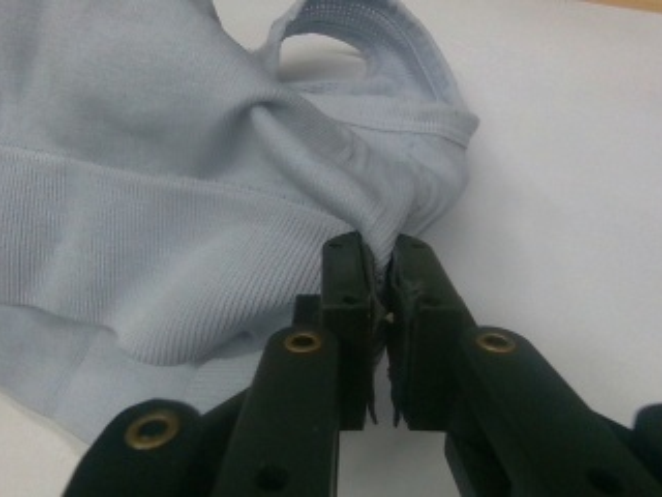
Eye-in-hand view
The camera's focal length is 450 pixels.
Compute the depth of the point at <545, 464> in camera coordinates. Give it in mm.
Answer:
It's roughly 50 millimetres from the lens.
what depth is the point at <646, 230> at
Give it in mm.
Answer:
197 millimetres.
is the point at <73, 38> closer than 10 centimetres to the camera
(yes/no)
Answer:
no
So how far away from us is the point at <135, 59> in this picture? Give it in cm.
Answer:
It's about 12.7 centimetres away.
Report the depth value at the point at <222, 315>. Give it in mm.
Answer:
The depth is 111 millimetres.
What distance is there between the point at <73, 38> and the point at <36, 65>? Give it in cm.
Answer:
Estimated: 2.1 centimetres.
